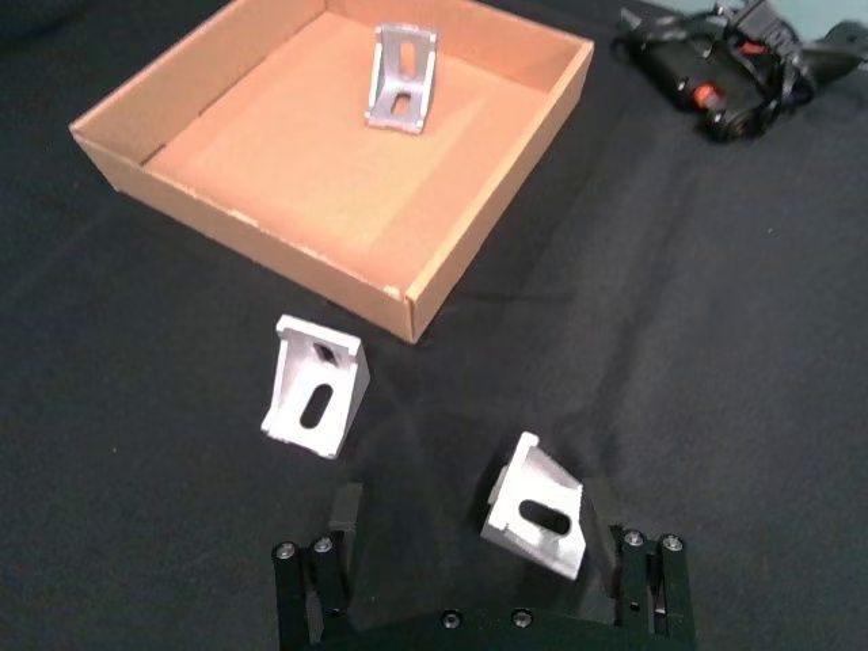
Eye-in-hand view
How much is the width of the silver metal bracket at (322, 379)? 3.7 cm
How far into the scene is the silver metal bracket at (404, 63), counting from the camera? 33.0 cm
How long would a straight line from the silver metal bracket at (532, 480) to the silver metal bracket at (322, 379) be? 10.1 cm
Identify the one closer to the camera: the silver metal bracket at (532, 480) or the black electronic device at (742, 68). the silver metal bracket
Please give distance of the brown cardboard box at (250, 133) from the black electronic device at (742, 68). 29.4 cm
